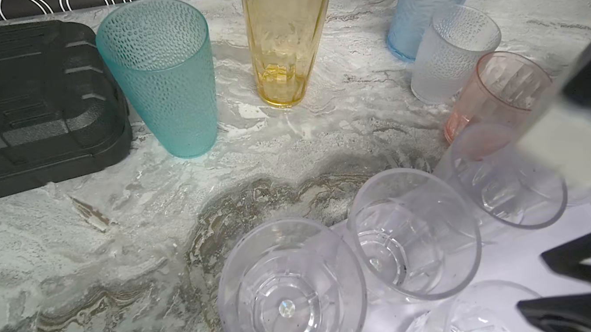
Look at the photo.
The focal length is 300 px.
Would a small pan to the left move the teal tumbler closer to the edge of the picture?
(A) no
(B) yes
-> (A) no
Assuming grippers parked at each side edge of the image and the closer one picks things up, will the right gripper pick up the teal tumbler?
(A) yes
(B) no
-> (B) no
